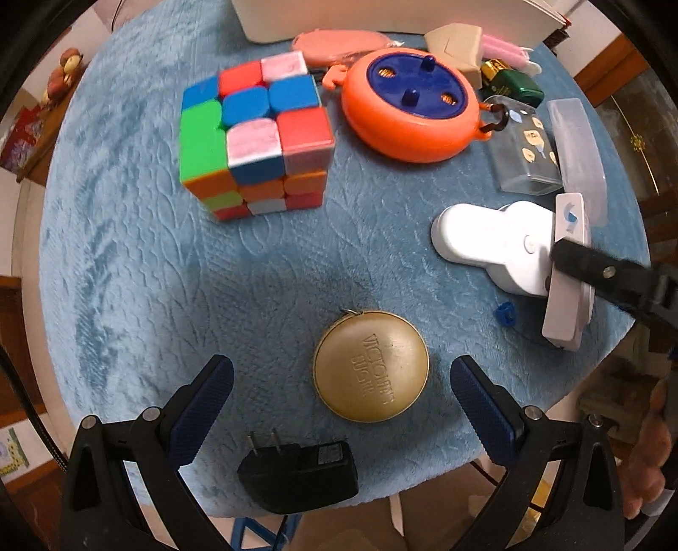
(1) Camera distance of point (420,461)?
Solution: 11.9 centimeters
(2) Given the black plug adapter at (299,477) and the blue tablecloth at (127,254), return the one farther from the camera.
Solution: the blue tablecloth
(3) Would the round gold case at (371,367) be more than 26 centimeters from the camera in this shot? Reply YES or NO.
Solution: NO
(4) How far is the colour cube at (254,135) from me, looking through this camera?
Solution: 7.5 centimeters
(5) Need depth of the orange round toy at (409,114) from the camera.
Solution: 10.8 centimeters
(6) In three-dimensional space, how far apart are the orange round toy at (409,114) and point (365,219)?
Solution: 6.1 centimeters
